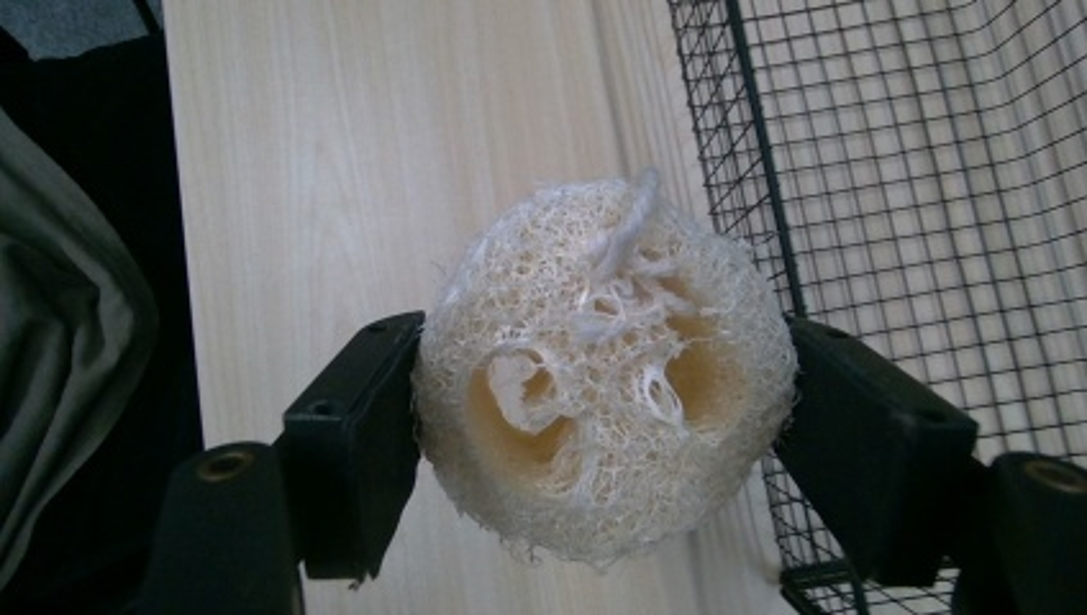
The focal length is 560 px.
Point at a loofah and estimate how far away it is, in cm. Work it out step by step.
Pixel: (606, 367)
Opposite edges: (480, 518), (714, 234)
Span in pixels = sqrt((714 - 480)^2 + (518 - 234)^2) = 368 px
Physical span ≈ 5.2 cm
Distance from the camera = focal length * physical span / span in pixels = 560 * 5.2 / 368 = 7.9 cm
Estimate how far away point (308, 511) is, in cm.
6.8
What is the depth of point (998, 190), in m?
0.252
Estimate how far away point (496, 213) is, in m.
0.259
